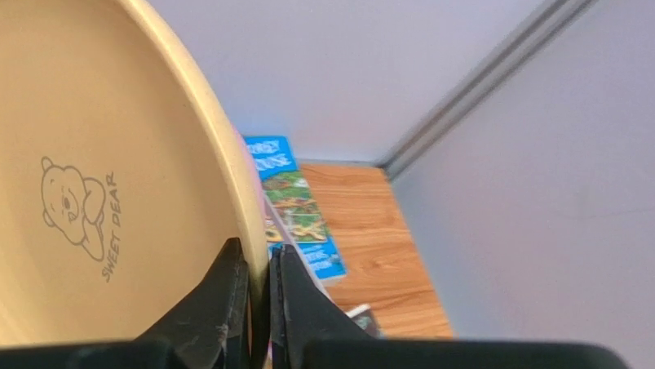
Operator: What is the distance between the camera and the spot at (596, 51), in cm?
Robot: 61.0 cm
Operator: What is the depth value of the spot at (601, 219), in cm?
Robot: 60.4 cm
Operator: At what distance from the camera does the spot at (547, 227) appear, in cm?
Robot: 65.0 cm
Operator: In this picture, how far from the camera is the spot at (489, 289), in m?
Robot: 0.706 m
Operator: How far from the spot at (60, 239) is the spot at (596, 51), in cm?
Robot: 59.6 cm
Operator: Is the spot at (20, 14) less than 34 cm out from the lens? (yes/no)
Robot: yes
